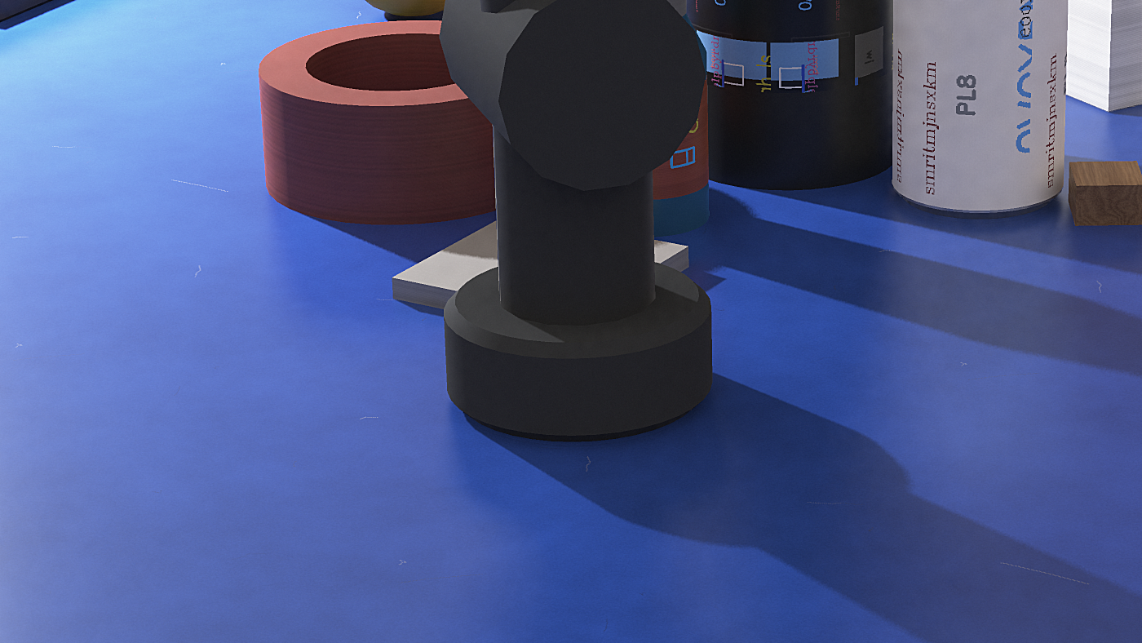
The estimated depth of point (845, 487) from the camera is 107.0 centimetres.
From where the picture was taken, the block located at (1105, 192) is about 127.9 centimetres away.
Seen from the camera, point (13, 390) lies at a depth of 116.4 centimetres.
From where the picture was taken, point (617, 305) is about 111.1 centimetres away.
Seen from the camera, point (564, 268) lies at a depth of 110.4 centimetres.
